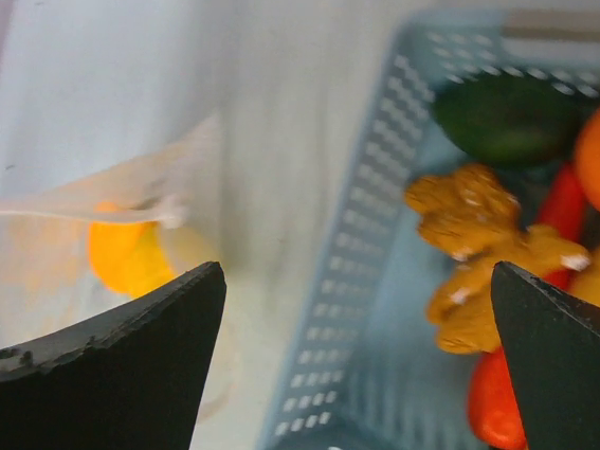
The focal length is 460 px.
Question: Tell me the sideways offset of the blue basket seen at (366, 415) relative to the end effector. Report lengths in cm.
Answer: About 0.6 centimeters right.

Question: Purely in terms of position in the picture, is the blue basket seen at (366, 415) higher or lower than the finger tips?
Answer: In the picture, the blue basket seen at (366, 415) appears lower than the finger tips.

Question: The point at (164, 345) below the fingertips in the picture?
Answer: Yes.

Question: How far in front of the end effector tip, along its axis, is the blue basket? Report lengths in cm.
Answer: Estimated 1.5 centimeters.

